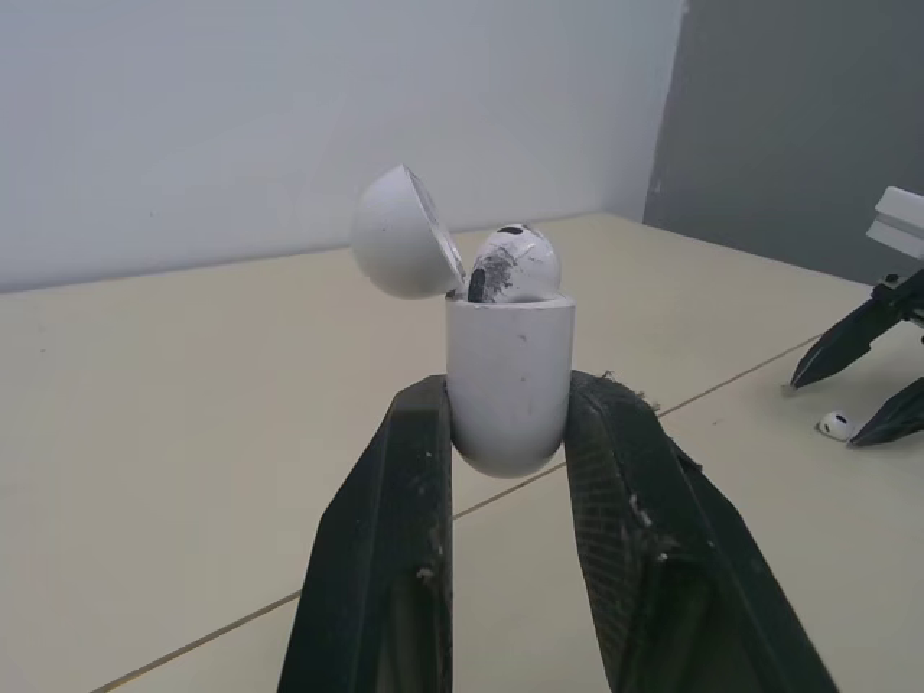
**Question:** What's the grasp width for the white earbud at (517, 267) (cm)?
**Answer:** 1.3

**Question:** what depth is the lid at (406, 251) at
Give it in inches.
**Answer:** 3.3

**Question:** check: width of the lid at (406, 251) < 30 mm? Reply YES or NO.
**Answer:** YES.

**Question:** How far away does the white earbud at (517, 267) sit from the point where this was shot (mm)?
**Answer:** 83

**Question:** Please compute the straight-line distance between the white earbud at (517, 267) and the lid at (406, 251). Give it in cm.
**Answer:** 1.6

